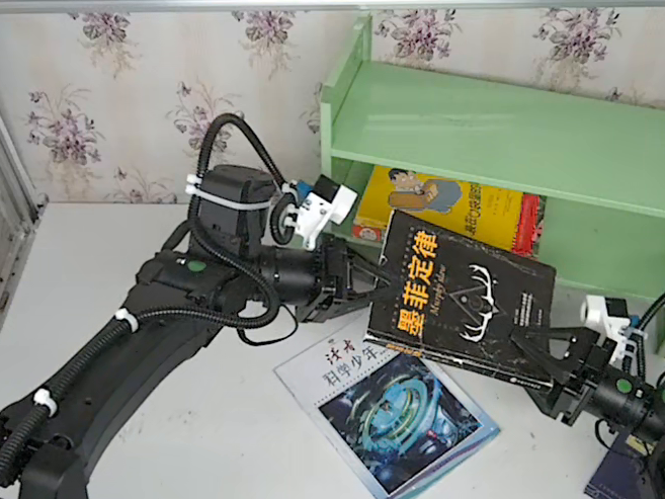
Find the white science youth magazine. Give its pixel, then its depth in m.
(405, 426), 0.969 m
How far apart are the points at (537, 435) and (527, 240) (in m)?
0.257
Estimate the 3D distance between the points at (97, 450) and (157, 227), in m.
0.784
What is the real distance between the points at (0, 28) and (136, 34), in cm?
19.3
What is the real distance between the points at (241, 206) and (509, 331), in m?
0.326
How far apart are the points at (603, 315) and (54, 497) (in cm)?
60.4
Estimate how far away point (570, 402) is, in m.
0.780
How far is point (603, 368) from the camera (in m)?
0.753
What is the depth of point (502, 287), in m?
0.820
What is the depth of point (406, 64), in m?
1.113
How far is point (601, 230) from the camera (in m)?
1.043
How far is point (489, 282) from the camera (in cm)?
81.4
